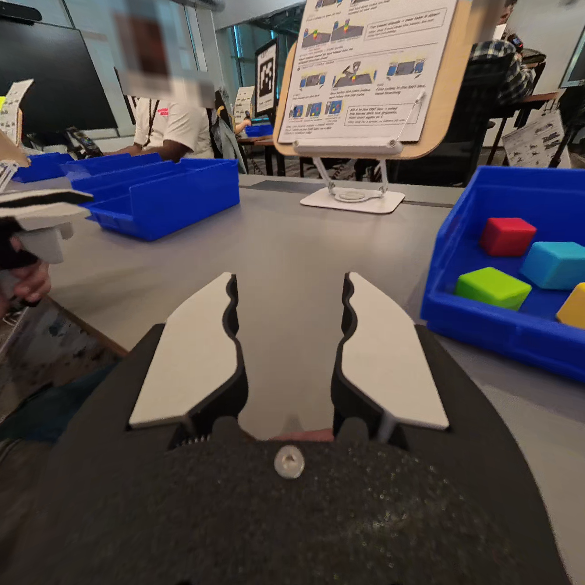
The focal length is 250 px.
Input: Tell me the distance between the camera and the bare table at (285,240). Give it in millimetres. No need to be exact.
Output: 441mm.
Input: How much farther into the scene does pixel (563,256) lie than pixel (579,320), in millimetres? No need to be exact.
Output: 38mm.
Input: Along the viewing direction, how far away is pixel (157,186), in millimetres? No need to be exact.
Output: 444mm.
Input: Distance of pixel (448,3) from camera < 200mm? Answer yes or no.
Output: No.
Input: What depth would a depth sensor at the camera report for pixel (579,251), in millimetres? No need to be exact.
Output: 258mm.
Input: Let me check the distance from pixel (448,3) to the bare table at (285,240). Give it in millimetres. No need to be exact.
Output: 453mm.
